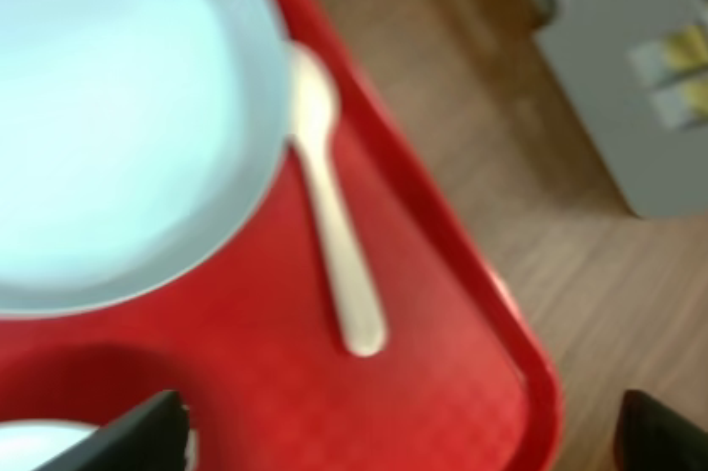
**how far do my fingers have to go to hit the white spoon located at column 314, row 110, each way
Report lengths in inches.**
1.7 in left, 0.2 in up, 7.4 in forward

